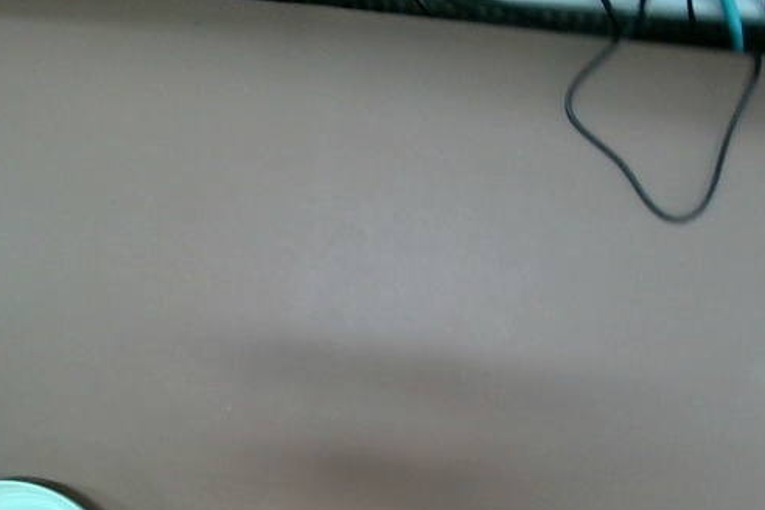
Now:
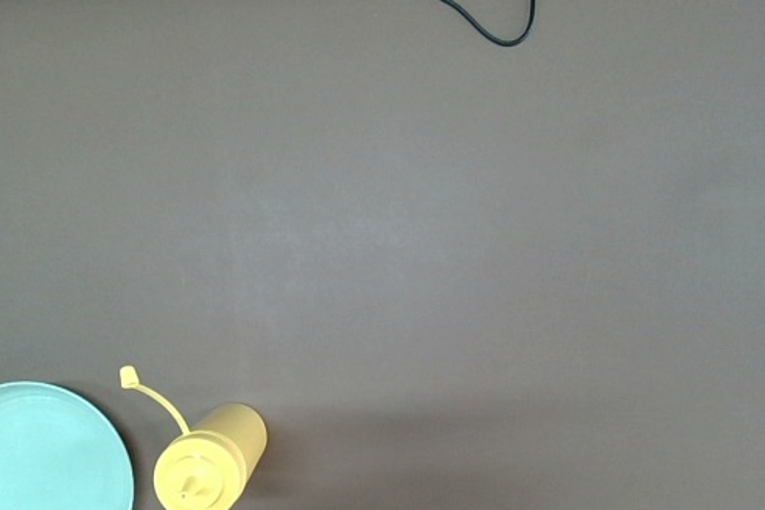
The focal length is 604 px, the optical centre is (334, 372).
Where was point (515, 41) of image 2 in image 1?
[682, 217]
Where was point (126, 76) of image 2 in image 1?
[213, 165]
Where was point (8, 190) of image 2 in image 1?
[57, 264]
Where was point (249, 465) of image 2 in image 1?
out of view
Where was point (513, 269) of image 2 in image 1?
[614, 482]
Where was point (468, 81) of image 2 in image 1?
[613, 253]
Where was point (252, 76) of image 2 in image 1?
[357, 194]
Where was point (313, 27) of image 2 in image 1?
[441, 151]
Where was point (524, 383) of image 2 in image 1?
out of view
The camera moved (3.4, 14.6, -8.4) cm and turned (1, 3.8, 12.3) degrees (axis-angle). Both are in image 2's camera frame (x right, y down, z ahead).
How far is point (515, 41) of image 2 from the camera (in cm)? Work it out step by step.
Same point in image 1: (682, 217)
Lens distortion: small
With the camera's turn undone = (682, 217) rotated by (-1, -3.8, -12.3) degrees = (591, 169)
Parallax in y = 169 - 41 = 128 px
Pixels from centre = 169 - 372 = -203 px
Depth = (focal length * move down - pixels from centre * move ahead) / parallax = (604 * 14.6 - (-203) * (-8.4)) / 128 = (8818.4 - 1705.2) / 128 = 7113.2 / 128 = 55.6 cm
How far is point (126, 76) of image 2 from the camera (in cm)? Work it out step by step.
Same point in image 1: (213, 165)
Lens distortion: small
With the camera's turn undone = (213, 165) rotated by (-1, -3.8, -12.3) degrees = (131, 208)
Parallax in y = 208 - 76 = 132 px
Pixels from centre = 208 - 372 = -164 px
Depth = (focal length * move down - pixels from centre * move ahead) / parallax = (604 * 14.6 - (-164) * (-8.4)) / 132 = (8818.4 - 1377.6) / 132 = 7440.8 / 132 = 56.4 cm
